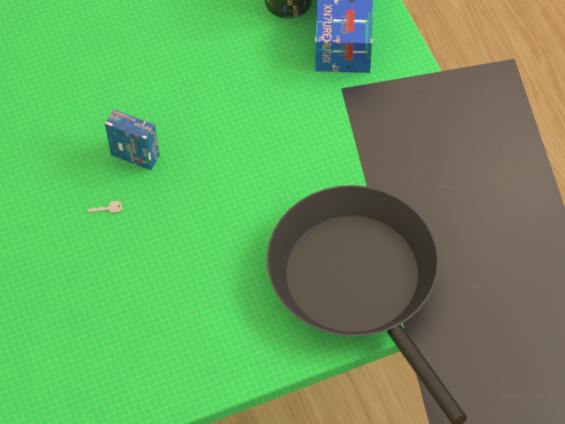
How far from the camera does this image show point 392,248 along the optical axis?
220.5cm

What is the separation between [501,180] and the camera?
7.429 ft

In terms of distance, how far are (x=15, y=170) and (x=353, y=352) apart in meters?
0.58

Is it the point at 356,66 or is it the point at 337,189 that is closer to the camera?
the point at 337,189

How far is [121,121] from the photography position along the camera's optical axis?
7.303ft

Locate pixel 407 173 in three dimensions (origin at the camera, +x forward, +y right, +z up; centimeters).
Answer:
(227.3, 18.3, 5.7)

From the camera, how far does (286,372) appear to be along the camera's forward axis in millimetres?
2114

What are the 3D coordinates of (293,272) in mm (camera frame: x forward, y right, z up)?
(2188, 15, -85)

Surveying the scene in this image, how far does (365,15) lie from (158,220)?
17.34 inches

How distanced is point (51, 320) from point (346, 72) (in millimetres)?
594

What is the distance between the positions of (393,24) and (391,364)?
2.212 feet

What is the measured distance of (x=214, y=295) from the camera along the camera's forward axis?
7.138ft

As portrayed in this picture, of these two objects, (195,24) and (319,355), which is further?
(195,24)

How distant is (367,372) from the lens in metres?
2.77

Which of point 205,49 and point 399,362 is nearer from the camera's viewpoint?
point 205,49

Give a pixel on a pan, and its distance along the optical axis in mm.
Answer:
(359, 270), 2188 mm

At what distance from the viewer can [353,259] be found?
2197 mm

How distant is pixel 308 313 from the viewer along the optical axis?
215.5 cm
